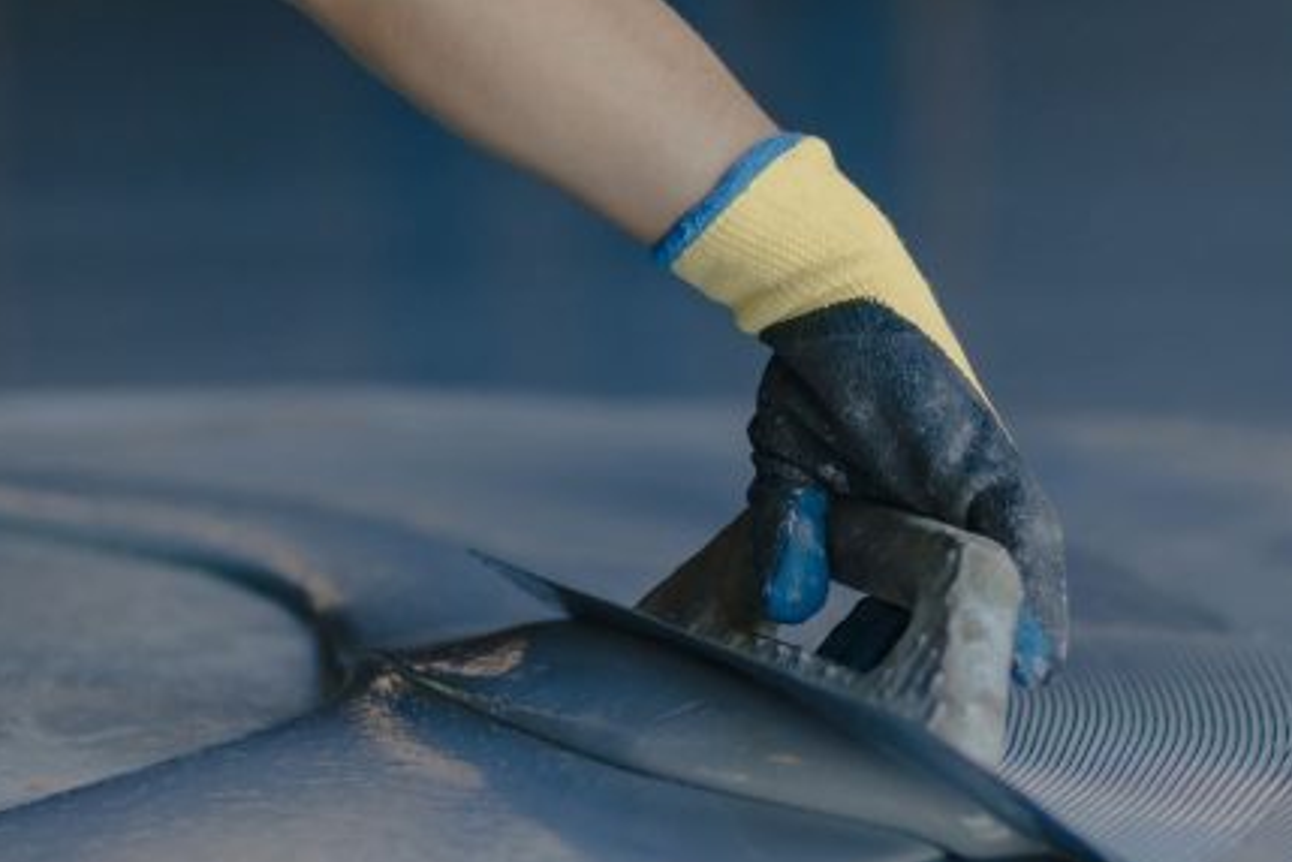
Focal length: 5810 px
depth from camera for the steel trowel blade 1.97 metres.
